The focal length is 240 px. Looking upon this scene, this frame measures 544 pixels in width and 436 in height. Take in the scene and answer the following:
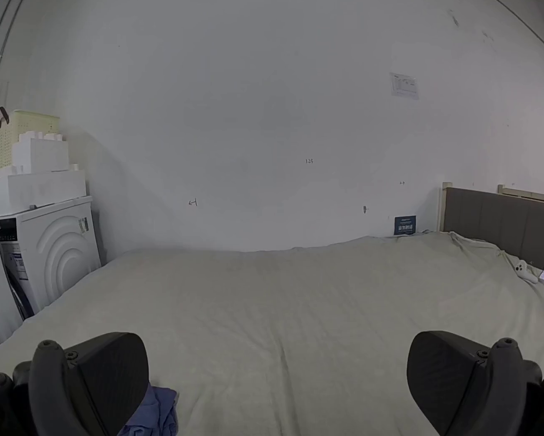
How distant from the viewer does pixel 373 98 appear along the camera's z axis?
1232mm

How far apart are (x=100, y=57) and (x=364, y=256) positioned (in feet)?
6.451

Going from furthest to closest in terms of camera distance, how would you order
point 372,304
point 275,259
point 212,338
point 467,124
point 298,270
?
point 467,124 → point 275,259 → point 298,270 → point 372,304 → point 212,338

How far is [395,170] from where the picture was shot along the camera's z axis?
1.324 metres

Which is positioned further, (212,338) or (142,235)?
(142,235)

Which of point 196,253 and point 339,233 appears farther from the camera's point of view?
point 339,233

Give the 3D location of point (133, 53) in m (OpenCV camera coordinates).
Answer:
(-0.853, -1.000, 1.055)

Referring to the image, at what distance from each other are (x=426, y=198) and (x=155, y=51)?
77.54 inches

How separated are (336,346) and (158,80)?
4.890ft

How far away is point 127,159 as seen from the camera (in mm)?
1179

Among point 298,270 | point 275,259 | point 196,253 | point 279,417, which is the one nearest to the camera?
point 279,417

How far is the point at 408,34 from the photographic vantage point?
1155 mm

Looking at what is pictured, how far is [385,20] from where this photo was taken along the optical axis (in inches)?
44.36

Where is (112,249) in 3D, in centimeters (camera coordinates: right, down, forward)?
(-99.2, 19.5, 125.9)

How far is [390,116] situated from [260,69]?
825 mm

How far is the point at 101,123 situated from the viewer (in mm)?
1120

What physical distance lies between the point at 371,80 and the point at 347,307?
1.299 m

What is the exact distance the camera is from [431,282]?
72.4cm

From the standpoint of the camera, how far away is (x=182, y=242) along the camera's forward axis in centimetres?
128.9

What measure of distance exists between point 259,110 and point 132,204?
2.944 ft

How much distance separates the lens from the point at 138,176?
1204 millimetres

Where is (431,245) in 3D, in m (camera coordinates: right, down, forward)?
(0.842, 0.147, 1.065)
